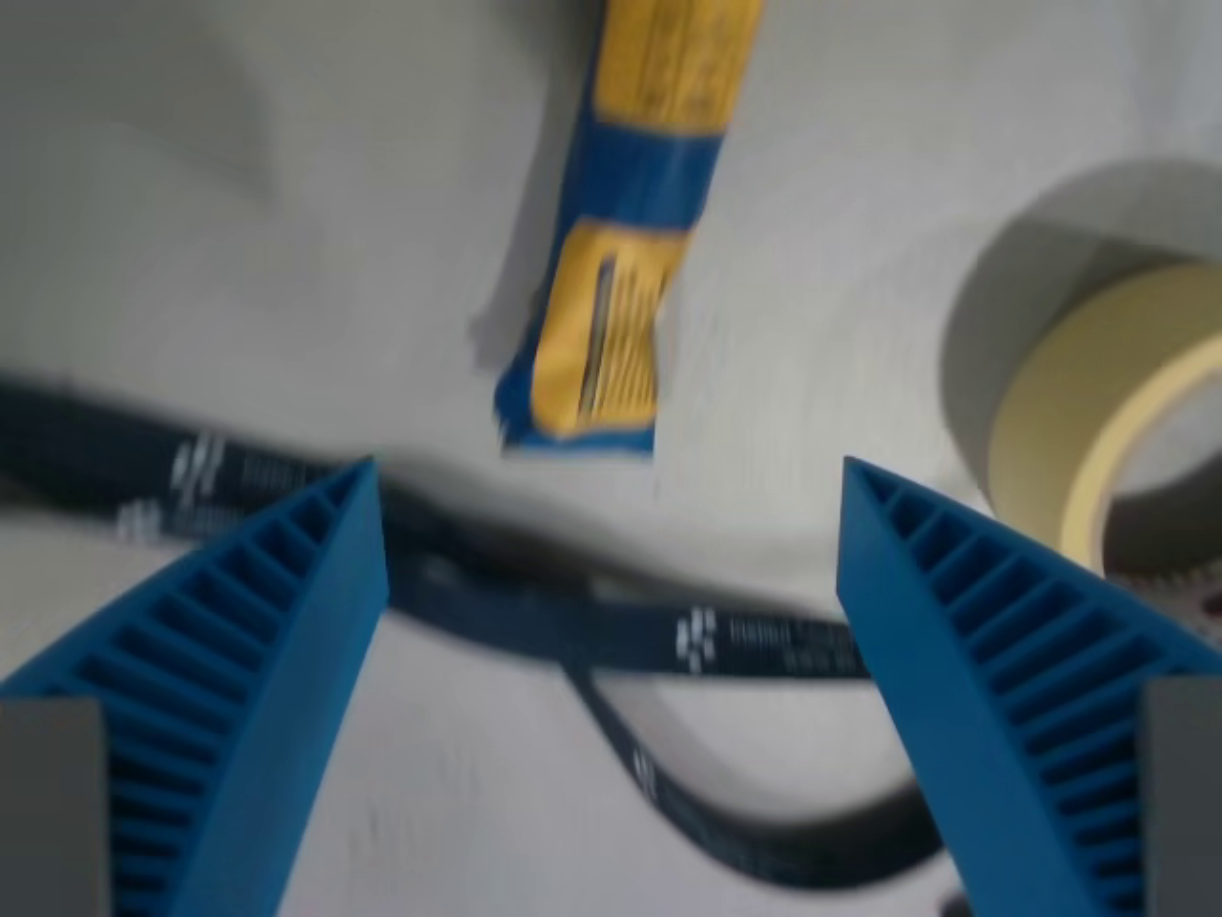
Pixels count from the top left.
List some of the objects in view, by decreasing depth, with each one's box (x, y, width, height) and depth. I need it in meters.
black lanyard: [0, 376, 941, 514]; 0.293 m
masking tape roll: [987, 266, 235, 307]; 0.265 m
blue and yellow tube: [496, 0, 268, 453]; 0.234 m

